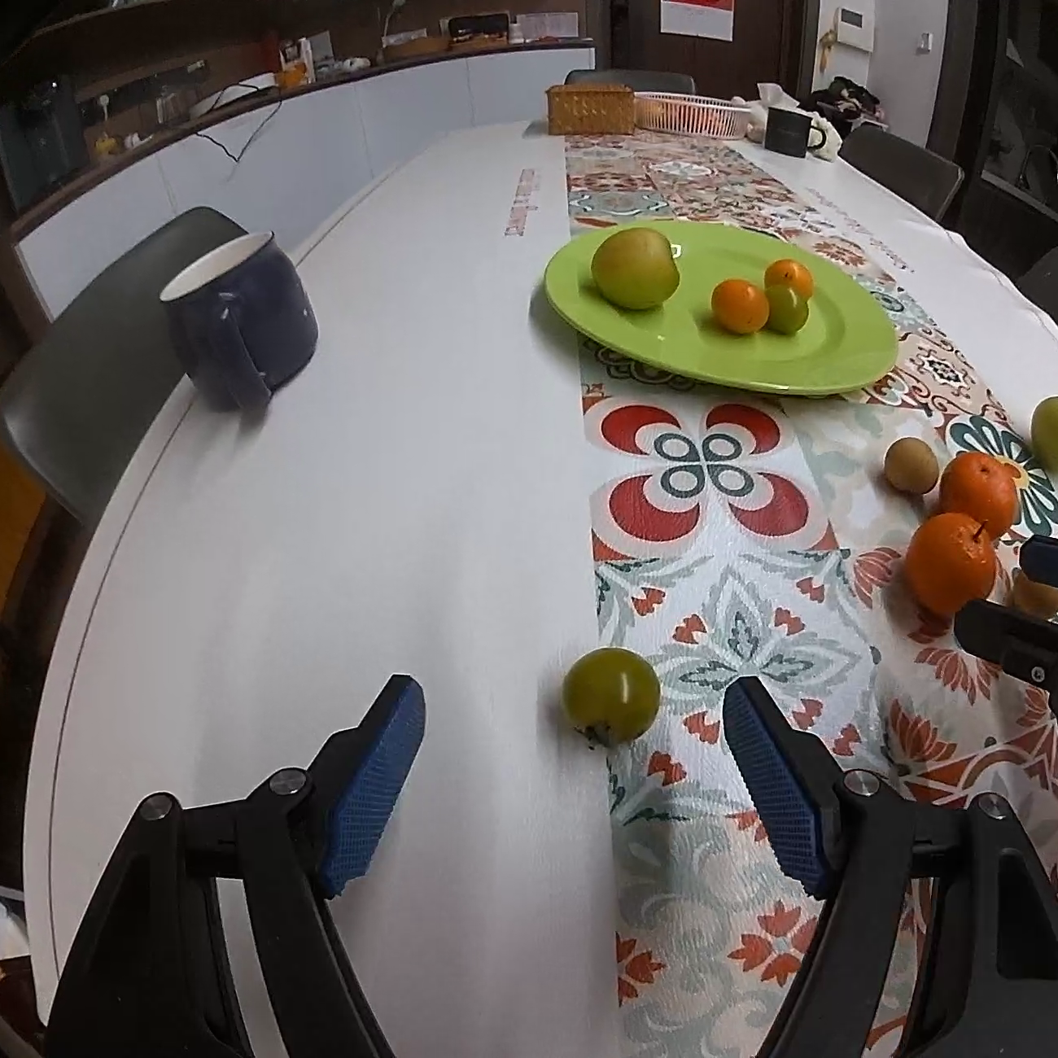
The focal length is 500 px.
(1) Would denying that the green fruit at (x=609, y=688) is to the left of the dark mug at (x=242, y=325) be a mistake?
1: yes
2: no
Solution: 2
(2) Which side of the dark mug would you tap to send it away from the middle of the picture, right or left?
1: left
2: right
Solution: 2
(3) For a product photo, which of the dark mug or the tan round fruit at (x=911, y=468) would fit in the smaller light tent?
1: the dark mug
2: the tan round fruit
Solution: 2
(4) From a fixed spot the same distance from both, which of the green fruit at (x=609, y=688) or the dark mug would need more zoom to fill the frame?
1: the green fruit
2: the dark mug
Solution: 1
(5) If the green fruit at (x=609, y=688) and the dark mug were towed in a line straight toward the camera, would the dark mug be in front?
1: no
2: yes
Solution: 1
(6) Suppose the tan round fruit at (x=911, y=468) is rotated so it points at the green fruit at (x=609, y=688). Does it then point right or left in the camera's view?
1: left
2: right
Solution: 1
